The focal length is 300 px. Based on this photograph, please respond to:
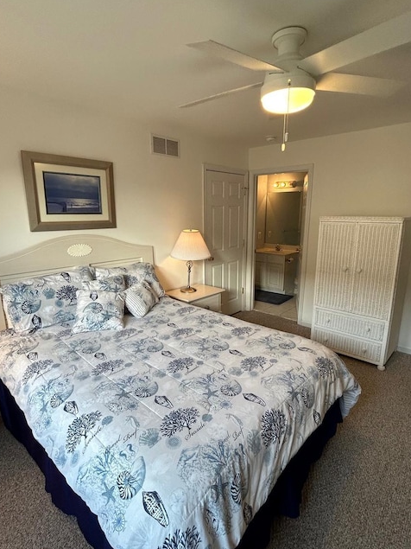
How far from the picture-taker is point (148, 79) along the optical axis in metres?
2.09

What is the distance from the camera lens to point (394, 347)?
3.27 metres

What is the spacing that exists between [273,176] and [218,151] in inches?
89.0

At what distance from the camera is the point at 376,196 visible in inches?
133

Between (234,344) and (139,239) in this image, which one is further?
(139,239)

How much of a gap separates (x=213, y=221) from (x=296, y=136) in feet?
4.71

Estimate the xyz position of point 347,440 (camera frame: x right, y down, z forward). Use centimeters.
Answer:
(100, 117, 206)

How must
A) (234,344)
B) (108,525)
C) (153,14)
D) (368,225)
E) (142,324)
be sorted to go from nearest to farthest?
(108,525)
(153,14)
(234,344)
(142,324)
(368,225)

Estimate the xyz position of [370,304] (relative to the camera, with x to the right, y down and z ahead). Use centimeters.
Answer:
(167, 31, 299)

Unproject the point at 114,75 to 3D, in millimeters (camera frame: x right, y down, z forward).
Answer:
(-611, -1334, 2048)

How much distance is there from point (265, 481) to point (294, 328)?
2992mm

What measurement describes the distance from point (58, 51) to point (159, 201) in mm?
1642

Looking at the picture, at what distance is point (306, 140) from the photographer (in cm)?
378

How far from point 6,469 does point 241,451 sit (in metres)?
1.64

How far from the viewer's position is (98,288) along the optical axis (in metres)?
2.38

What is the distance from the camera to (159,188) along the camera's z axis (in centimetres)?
327

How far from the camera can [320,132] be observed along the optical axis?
3484 mm

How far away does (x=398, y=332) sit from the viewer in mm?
3315

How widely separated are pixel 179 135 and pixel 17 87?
61.5 inches

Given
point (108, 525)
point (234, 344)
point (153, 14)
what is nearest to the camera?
point (108, 525)

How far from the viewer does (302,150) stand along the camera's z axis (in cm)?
384

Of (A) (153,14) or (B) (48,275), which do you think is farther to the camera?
(B) (48,275)

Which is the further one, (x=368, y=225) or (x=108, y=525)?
(x=368, y=225)
